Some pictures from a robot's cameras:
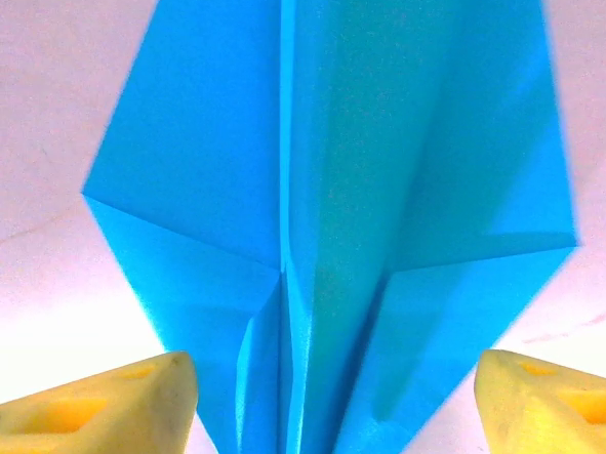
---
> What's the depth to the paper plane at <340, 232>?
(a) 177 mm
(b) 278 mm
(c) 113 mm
(c) 113 mm
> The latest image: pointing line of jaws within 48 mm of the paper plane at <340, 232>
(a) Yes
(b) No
(a) Yes
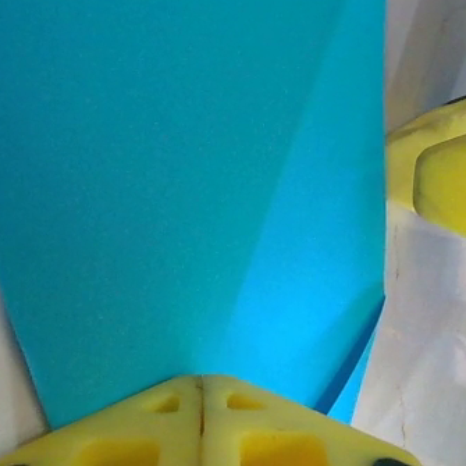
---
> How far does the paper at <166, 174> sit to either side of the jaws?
6 mm left.
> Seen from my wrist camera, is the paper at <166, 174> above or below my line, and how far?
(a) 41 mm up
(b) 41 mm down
(a) 41 mm up
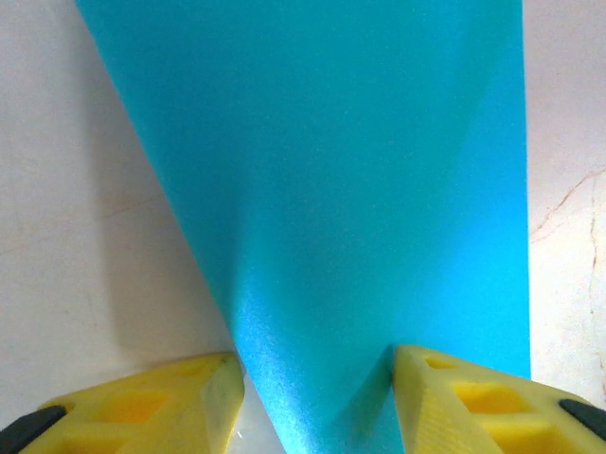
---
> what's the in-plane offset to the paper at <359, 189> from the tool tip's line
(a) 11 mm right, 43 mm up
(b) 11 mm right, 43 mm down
(a) 11 mm right, 43 mm up
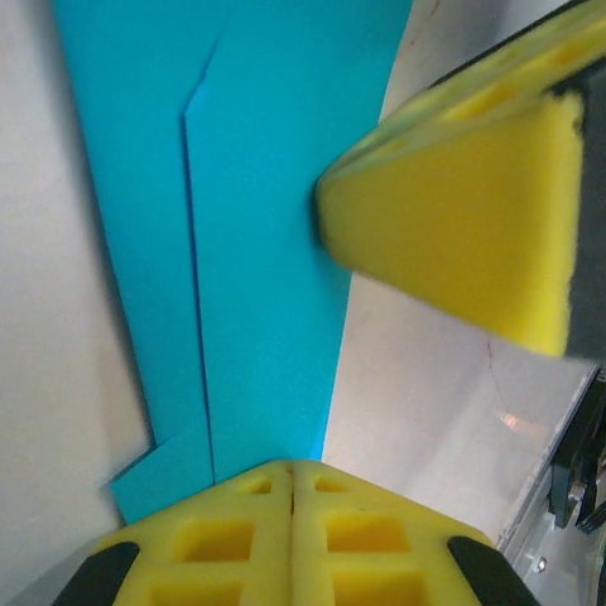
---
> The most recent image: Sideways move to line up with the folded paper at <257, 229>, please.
6 mm left.
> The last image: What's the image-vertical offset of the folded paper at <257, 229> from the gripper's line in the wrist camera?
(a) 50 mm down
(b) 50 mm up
(b) 50 mm up
